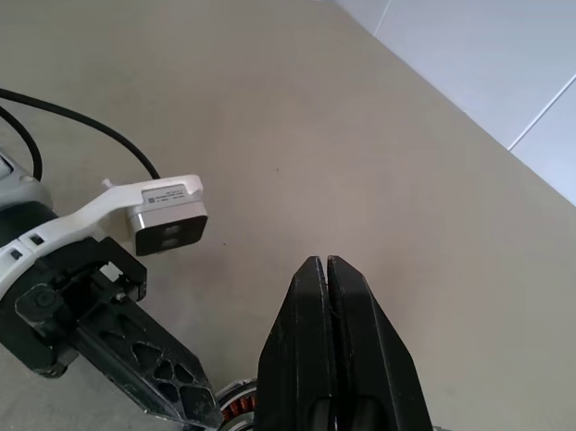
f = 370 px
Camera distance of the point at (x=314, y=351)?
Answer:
66 millimeters
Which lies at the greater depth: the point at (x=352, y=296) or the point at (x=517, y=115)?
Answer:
the point at (x=517, y=115)
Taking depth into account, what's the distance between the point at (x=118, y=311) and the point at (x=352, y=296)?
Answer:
114 millimeters
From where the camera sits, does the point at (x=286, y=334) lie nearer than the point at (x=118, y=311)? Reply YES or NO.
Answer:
YES
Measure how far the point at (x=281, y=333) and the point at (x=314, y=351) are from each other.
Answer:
8 millimeters
